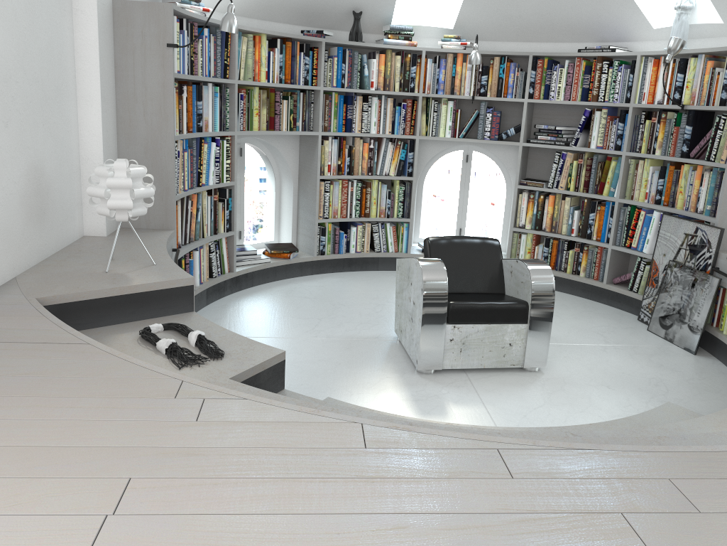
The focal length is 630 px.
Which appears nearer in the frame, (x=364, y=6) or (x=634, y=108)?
(x=634, y=108)

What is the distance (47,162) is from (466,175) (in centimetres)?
406

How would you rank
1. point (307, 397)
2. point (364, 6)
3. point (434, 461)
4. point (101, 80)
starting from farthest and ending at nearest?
point (364, 6) > point (101, 80) > point (307, 397) > point (434, 461)

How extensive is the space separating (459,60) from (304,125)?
151 cm

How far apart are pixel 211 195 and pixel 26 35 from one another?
197 centimetres

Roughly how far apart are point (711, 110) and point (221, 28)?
11.4ft

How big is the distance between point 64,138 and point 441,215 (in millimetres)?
28319

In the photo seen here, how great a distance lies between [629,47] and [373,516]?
5085mm

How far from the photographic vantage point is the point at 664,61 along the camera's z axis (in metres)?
4.81

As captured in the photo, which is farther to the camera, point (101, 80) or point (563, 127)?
point (563, 127)

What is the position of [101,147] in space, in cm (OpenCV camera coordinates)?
(-151, -61, 361)

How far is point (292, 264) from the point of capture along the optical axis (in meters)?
5.57

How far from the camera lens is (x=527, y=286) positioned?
380cm

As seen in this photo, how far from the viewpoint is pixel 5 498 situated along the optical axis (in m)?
1.33

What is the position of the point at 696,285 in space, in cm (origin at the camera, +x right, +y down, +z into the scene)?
(232, 22, 438)

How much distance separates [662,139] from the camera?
4.86 meters

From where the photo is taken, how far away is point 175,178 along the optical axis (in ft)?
13.0

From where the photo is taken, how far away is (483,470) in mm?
1535

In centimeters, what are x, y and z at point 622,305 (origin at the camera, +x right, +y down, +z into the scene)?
(215, 42, 520)

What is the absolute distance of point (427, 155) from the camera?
615 centimetres

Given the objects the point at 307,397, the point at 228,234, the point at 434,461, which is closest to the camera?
the point at 434,461

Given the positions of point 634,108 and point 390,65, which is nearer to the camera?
point 634,108

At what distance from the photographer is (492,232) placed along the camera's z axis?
3173cm
